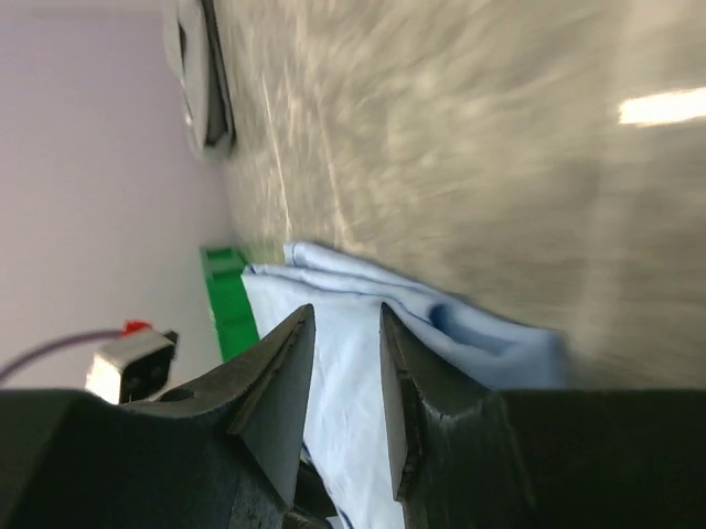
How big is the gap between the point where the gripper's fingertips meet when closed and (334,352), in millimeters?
49

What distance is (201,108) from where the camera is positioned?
45.3 centimetres

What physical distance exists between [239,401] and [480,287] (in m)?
0.059

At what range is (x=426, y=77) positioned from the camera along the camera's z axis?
103mm

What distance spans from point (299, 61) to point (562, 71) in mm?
151

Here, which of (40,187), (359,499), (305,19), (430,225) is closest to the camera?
(430,225)

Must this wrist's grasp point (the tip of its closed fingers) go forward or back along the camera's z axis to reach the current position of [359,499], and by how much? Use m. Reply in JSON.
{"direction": "forward", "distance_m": 0.053}

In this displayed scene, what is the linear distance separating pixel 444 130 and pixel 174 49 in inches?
20.94

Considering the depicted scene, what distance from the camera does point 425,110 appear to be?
0.351ft

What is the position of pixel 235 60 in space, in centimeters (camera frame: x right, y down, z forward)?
(-10.4, -16.7, 35.6)

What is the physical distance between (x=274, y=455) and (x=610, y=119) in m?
0.080

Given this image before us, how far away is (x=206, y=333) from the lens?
79.0cm

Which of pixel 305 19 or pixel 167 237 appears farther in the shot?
pixel 167 237

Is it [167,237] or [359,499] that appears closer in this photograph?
[359,499]

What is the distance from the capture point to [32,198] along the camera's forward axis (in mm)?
647

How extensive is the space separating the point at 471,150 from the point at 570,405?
70 millimetres

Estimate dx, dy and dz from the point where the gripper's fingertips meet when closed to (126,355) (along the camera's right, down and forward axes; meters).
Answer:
(-0.147, 0.042, 0.130)

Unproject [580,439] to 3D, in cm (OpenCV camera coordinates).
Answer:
(1.6, 1.3, 3.1)

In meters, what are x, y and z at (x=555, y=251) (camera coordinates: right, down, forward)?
(0.035, -0.002, 0.077)

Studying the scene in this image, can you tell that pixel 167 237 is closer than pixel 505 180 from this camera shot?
No

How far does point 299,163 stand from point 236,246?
0.556 meters

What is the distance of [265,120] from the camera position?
294 millimetres

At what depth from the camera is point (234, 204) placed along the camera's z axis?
0.626 meters

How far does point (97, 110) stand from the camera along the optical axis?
0.654 meters

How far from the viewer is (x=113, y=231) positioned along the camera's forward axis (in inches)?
27.47

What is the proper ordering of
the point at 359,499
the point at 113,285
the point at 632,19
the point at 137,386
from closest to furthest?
the point at 632,19, the point at 359,499, the point at 137,386, the point at 113,285

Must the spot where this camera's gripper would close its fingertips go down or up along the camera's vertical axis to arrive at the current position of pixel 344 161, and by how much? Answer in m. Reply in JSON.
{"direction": "up", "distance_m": 0.057}
